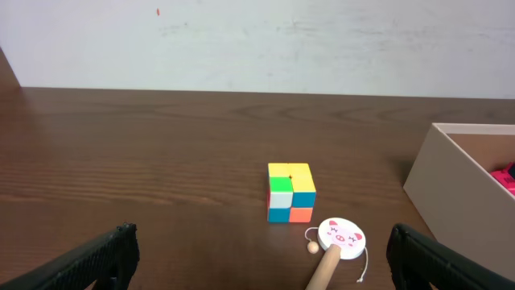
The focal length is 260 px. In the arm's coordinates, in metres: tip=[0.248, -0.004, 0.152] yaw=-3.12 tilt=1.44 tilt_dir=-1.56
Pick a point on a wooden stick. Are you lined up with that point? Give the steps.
Wooden stick: pixel (324, 271)
Going straight down, the gripper lands: below the picture
Error right in the picture ≈ 0.068 m
Error up in the picture ≈ 0.078 m
Picture right, in the arm's axes = (cos(yaw), sin(yaw)) = (cos(-3.12), sin(-3.12)) = (-1.000, -0.022)
Picture up, in the arm's axes = (-sin(yaw), cos(yaw)) = (0.022, -1.000)
Move = error right · picture right + error up · picture up = 0.068 · (-1.000, -0.022) + 0.078 · (0.022, -1.000) = (-0.066, -0.079) m
New position = tip + move = (0.248, -0.004) + (-0.066, -0.079) = (0.182, -0.083) m
Length of the move = √((-0.066)² + (-0.079)²) = 0.103 m
Lined up (within 0.02 m)? 0.103 ≥ 0.02, so no
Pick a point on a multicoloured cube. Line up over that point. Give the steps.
Multicoloured cube: pixel (292, 192)
Going straight down, the gripper lands: below the picture
Error right in the picture ≈ 0.039 m
Error up in the picture ≈ 0.143 m
Picture right, in the arm's axes = (cos(yaw), sin(yaw)) = (cos(-3.12), sin(-3.12)) = (-1.000, -0.022)
Picture up, in the arm's axes = (-sin(yaw), cos(yaw)) = (0.022, -1.000)
Move = error right · picture right + error up · picture up = 0.039 · (-1.000, -0.022) + 0.143 · (0.022, -1.000) = (-0.036, -0.144) m
New position = tip + move = (0.248, -0.004) + (-0.036, -0.144) = (0.212, -0.148) m
Length of the move = √((-0.036)² + (-0.144)²) = 0.148 m
Lined up before the move (within 0.02 m)? 0.148 ≥ 0.02, so no
